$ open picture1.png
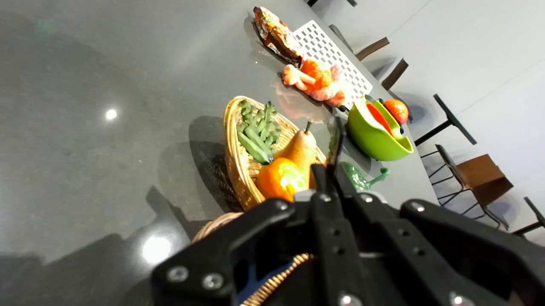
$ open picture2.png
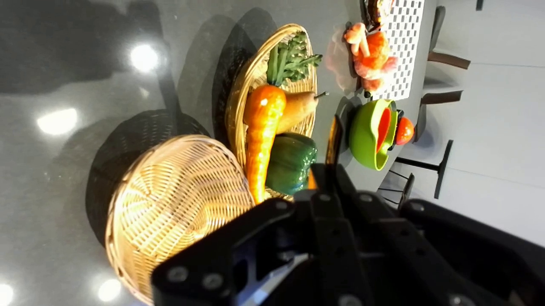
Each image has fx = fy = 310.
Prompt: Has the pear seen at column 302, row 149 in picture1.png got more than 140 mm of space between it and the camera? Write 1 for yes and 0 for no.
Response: 1

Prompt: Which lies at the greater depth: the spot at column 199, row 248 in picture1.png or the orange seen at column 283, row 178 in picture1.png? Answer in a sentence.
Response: Ranking the spot at column 199, row 248 in picture1.png and the orange seen at column 283, row 178 in picture1.png by depth, the farther comes out as the orange seen at column 283, row 178 in picture1.png.

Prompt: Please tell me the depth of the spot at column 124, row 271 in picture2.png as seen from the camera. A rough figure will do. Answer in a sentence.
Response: The distance from the camera to the spot at column 124, row 271 in picture2.png is 260 mm.

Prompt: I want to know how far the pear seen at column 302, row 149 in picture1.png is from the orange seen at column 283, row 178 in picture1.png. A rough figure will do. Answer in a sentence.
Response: Measured in 3D, the distance from the pear seen at column 302, row 149 in picture1.png to the orange seen at column 283, row 178 in picture1.png is 42 mm.

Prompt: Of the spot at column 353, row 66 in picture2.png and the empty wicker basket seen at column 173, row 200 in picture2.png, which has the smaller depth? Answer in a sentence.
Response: Of the empty wicker basket seen at column 173, row 200 in picture2.png and the spot at column 353, row 66 in picture2.png, the one nearer the lens is the empty wicker basket seen at column 173, row 200 in picture2.png.

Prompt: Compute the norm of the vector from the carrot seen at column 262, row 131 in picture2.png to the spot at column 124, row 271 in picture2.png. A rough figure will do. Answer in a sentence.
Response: In the real scene, the carrot seen at column 262, row 131 in picture2.png and the spot at column 124, row 271 in picture2.png are separated by 183 mm, point to point.

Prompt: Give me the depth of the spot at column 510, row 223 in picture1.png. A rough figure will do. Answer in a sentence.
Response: The range from the camera to the spot at column 510, row 223 in picture1.png is 3013 mm.

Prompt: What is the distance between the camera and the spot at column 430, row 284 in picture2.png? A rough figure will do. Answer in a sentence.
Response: The spot at column 430, row 284 in picture2.png is at a depth of 74 mm.

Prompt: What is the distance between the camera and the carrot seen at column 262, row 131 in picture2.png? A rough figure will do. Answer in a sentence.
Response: Relative to the camera, the carrot seen at column 262, row 131 in picture2.png sits at a depth of 339 mm.

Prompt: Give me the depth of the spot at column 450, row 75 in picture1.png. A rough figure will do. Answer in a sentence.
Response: The spot at column 450, row 75 in picture1.png lies at roughly 2796 mm from the camera.

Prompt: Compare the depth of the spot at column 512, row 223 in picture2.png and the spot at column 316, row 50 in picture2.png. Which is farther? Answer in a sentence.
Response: Given the spot at column 512, row 223 in picture2.png and the spot at column 316, row 50 in picture2.png, the farther one from the lens is the spot at column 512, row 223 in picture2.png.

